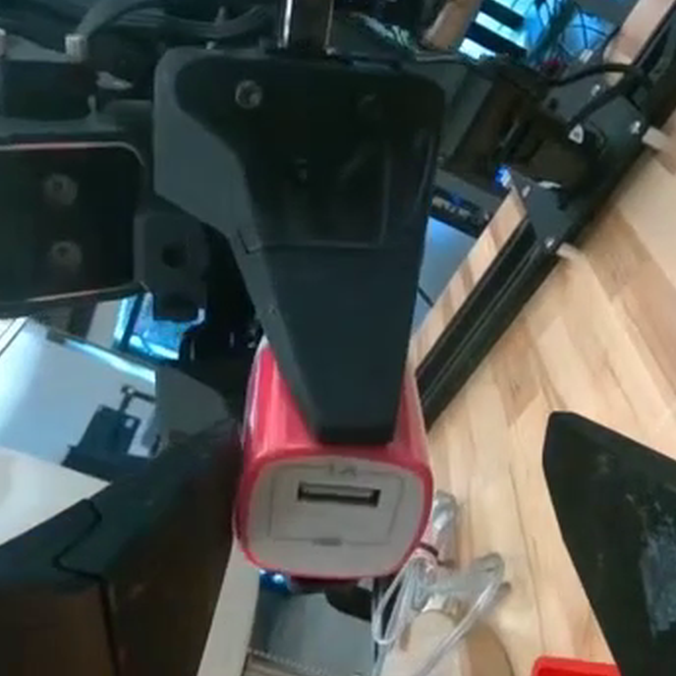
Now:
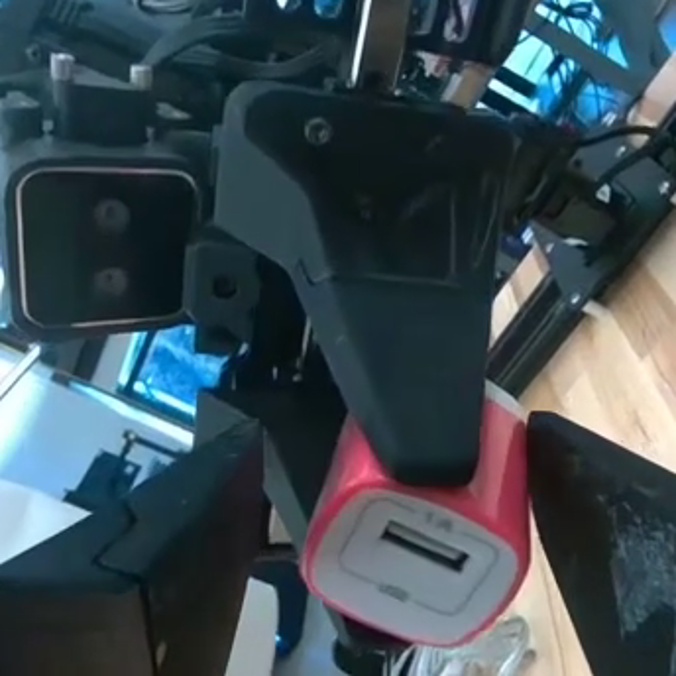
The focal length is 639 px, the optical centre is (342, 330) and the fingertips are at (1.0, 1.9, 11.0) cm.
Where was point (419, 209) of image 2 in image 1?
[353, 170]
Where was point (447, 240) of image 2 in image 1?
[379, 202]
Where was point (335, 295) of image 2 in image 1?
[266, 265]
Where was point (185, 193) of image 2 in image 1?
[131, 164]
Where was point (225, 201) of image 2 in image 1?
[162, 172]
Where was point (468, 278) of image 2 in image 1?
[399, 240]
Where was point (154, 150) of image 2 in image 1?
[96, 122]
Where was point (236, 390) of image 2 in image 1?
[195, 360]
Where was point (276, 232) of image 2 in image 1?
[214, 202]
